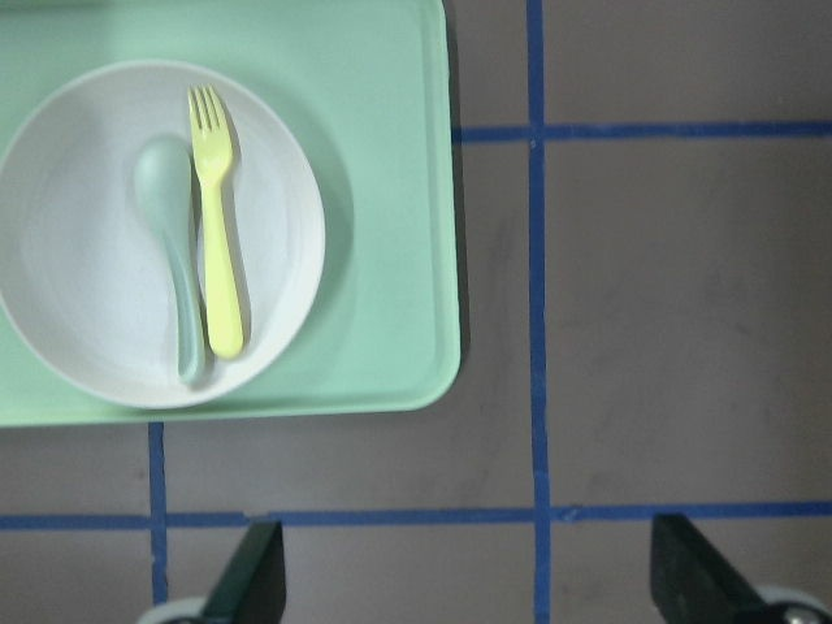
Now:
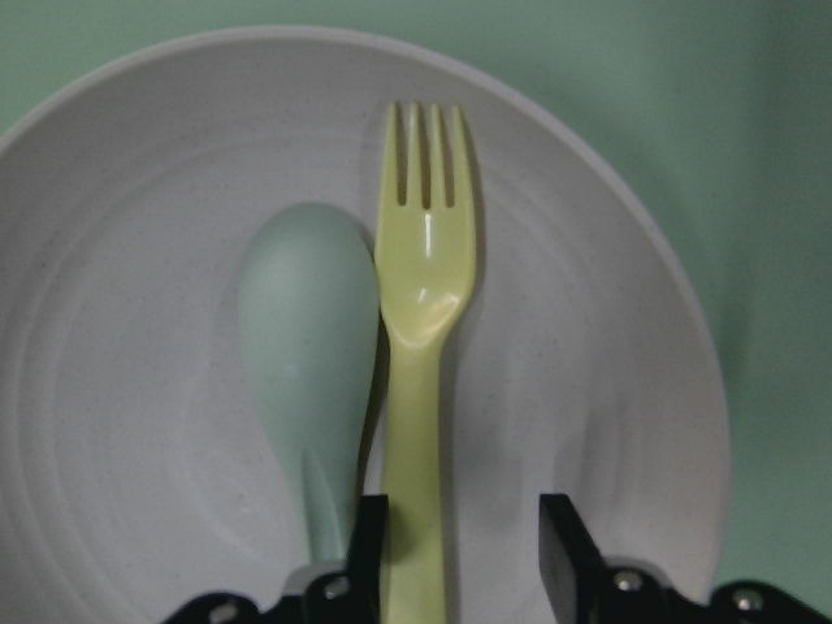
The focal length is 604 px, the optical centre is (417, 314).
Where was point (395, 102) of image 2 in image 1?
[189, 86]
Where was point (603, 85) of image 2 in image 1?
[282, 77]
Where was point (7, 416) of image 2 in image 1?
[34, 237]
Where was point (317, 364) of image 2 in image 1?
[166, 193]
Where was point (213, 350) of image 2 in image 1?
[126, 203]
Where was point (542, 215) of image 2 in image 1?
[256, 129]
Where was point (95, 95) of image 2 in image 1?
[69, 93]
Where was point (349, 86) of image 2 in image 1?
[170, 83]
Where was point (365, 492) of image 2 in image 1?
[198, 260]
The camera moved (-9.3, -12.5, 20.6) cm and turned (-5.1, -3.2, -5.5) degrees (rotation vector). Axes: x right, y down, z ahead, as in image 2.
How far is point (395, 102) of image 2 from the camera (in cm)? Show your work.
In image 1: (189, 86)
Lens distortion: small
Without the rotation = (189, 86) rotated by (5.1, 3.2, 5.5) degrees = (244, 7)
Shift in x = 244 - 395 = -151 px
Pixels from centre = 244 - 417 = -173 px
Depth = (focal length × move right - pixels from centre × move ahead) / shift = (604 × (-9.3) - (-173) × 20.6) / (-151) = (-5617.2 - (-3563.8)) / (-151) = -2053.4 / (-151) = 13.6 cm
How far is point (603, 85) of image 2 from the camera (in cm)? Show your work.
In image 1: (282, 77)
Lens distortion: small
Without the rotation = (282, 77) rotated by (5.1, 3.2, 5.5) degrees = (339, 5)
Shift in x = 339 - 603 = -264 px
Pixels from centre = 339 - 417 = -78 px
Depth = (focal length × move right - pixels from centre × move ahead) / shift = (604 × (-9.3) - (-78) × 20.6) / (-264) = (-5617.2 - (-1606.8)) / (-264) = -4010.4 / (-264) = 15.2 cm
